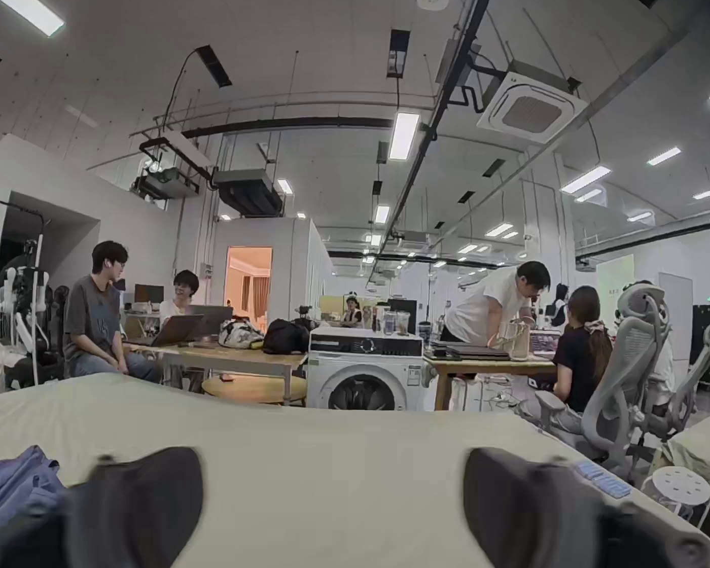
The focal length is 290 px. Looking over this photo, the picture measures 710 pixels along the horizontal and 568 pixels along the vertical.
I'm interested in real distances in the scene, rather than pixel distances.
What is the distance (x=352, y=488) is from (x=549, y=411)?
1.00 m

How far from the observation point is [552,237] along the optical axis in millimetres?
5637

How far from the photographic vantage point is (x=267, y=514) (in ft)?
1.27

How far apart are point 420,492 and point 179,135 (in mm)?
4699

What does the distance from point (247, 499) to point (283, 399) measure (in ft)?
3.39

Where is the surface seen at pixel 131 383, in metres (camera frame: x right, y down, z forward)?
(-1.028, 0.432, 1.004)

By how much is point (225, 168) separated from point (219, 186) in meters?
1.22

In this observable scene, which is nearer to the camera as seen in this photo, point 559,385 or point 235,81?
point 559,385

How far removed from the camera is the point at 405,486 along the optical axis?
52.9cm

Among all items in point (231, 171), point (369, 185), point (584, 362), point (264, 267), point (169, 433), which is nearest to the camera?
point (169, 433)

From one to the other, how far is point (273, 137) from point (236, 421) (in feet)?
23.32

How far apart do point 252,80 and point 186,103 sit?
5.370 feet

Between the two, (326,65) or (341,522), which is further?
(326,65)

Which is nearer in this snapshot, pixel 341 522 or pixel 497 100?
pixel 341 522

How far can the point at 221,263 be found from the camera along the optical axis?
6.18 meters

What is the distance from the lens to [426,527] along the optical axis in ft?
1.25

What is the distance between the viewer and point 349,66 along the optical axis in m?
4.26

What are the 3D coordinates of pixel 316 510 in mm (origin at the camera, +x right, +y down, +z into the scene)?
(-66, 420, 420)

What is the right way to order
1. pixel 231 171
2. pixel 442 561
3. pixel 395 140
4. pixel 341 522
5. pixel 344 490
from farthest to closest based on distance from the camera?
pixel 231 171, pixel 395 140, pixel 344 490, pixel 341 522, pixel 442 561

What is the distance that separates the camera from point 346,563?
11.37 inches

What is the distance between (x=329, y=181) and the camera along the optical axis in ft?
27.81

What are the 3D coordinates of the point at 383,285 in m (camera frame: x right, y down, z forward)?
(0.841, 0.031, 8.592)

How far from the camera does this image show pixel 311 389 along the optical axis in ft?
4.53
